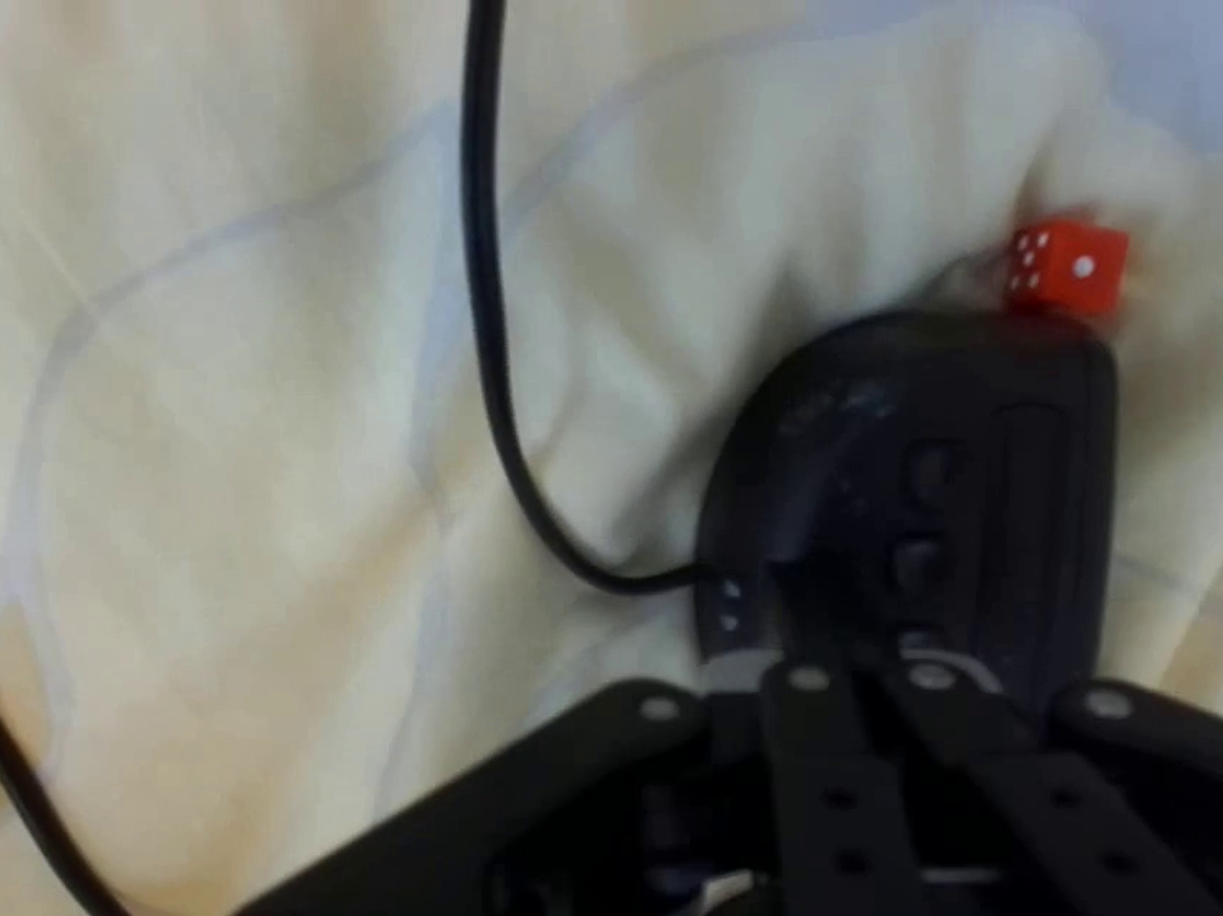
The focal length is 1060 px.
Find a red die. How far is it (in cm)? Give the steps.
Position in the image: (1063, 250)
Edge pixels: (1010, 261), (1122, 272)
Span in the image = √((1122 − 1010)² + (272 − 261)²) = 113 px
Real span ≈ 2.0 cm
Depth = focal length × real span ÷ span in the image = 1060 × 2.0 ÷ 113 = 18.8 cm
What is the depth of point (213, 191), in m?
0.173
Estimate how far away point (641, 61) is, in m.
0.178
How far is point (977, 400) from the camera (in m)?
0.168
